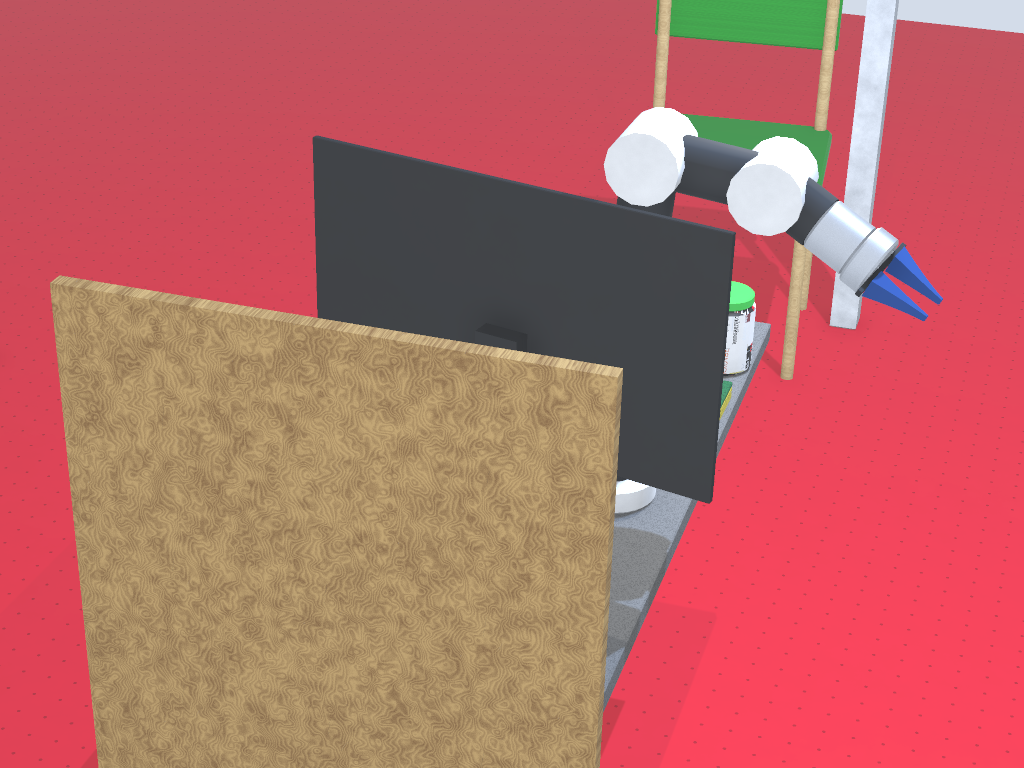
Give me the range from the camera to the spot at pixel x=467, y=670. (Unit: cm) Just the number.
195
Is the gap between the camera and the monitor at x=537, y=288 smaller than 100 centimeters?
No
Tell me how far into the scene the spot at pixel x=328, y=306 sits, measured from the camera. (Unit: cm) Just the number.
226
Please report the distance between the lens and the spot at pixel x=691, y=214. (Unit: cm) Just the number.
503
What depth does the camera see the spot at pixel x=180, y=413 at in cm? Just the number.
192
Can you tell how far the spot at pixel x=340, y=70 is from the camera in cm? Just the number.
605
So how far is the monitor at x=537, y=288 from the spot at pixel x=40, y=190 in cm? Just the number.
328
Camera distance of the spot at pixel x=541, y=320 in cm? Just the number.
211
